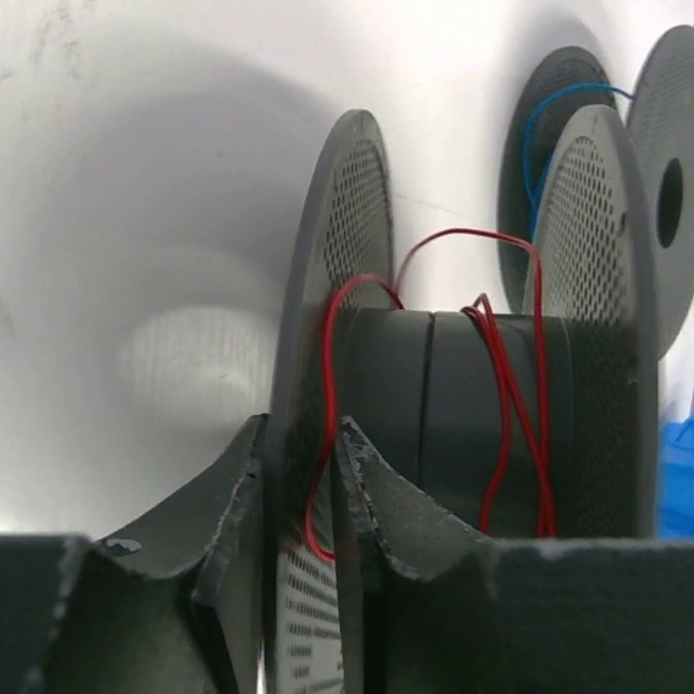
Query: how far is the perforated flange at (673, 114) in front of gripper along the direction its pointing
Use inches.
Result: 10
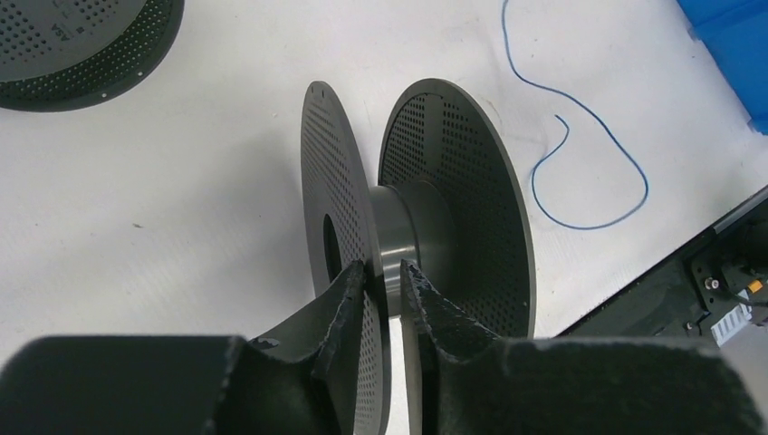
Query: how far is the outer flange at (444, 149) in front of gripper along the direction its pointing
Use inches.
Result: 3
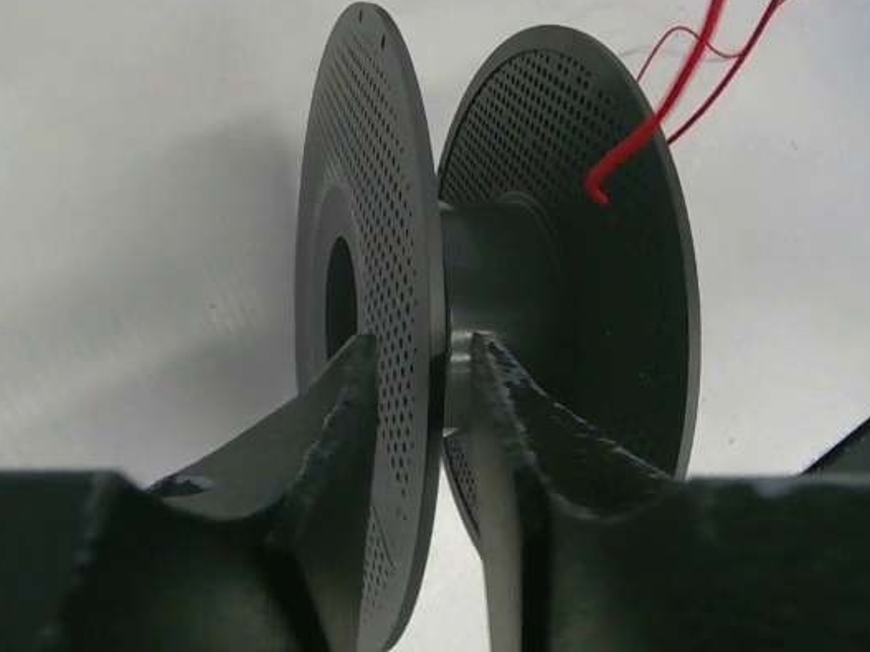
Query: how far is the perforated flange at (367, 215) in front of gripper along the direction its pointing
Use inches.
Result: 2
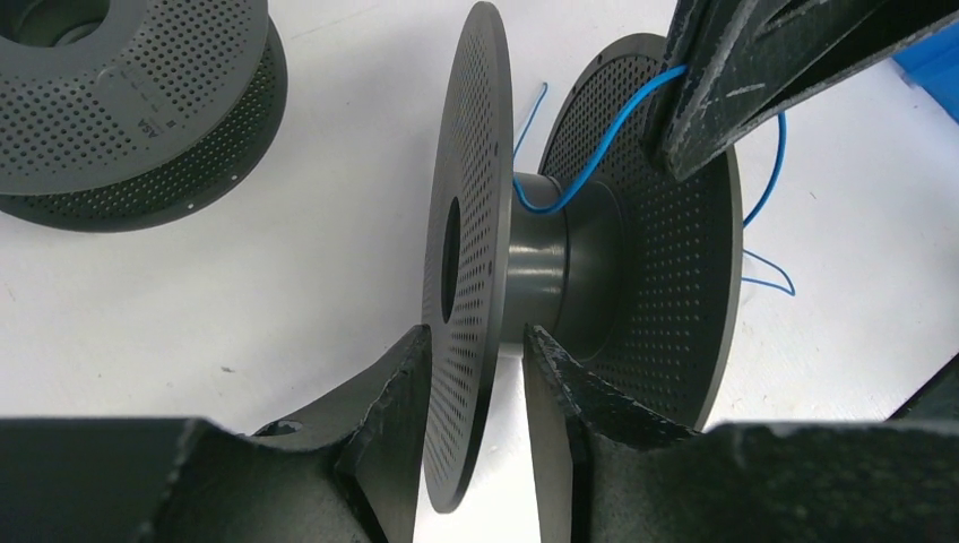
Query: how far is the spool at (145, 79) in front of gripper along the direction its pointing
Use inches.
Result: 5
